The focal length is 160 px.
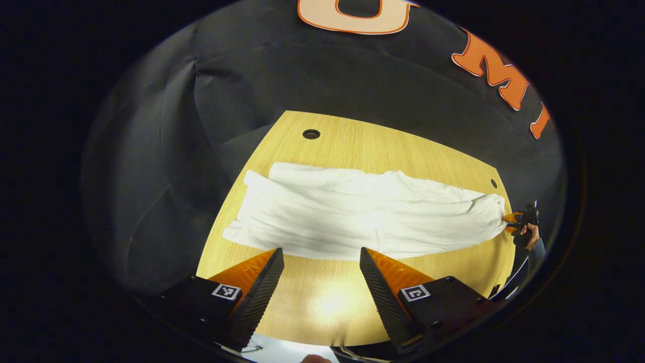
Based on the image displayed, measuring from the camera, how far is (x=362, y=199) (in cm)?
40.5

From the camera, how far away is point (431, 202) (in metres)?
0.406

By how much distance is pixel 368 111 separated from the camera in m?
0.534

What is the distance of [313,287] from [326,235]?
136 millimetres

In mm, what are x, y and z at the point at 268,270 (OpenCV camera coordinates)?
(-39, 74, 99)

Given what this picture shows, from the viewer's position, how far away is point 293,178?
1.424ft

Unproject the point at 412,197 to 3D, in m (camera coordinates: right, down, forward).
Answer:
(0.264, 0.047, 0.416)

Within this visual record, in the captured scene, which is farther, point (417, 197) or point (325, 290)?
point (417, 197)

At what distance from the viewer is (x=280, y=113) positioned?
615 millimetres

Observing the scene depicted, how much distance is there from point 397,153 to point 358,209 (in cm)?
32.2

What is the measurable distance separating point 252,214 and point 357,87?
1.723 feet

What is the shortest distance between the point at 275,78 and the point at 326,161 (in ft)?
1.253

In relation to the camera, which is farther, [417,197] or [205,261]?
[417,197]

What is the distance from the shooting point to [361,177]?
1.448 ft

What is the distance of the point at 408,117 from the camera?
494 millimetres

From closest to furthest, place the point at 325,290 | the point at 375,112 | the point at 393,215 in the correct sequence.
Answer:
the point at 325,290, the point at 393,215, the point at 375,112

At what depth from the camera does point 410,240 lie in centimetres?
33.5

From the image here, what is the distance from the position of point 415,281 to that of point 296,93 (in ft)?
2.106

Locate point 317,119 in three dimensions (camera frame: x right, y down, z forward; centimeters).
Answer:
(-1.9, -30.8, 63.5)

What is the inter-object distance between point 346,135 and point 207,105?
54.9 centimetres

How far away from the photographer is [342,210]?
38.4cm

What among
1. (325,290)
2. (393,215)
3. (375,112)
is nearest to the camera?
(325,290)
